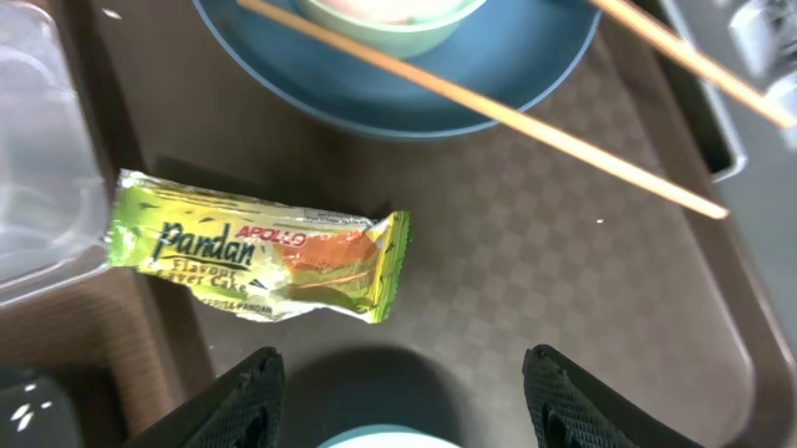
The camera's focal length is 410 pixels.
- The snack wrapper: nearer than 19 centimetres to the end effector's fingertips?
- Yes
